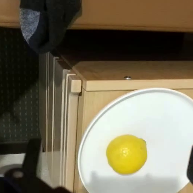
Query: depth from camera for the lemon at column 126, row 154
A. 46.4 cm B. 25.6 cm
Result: A. 46.4 cm
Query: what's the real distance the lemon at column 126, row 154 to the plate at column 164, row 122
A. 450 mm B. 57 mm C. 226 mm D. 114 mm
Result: D. 114 mm
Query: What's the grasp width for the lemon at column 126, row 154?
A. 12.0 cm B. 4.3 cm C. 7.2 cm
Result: C. 7.2 cm
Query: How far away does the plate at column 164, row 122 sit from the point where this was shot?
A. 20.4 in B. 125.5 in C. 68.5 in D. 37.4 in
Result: A. 20.4 in
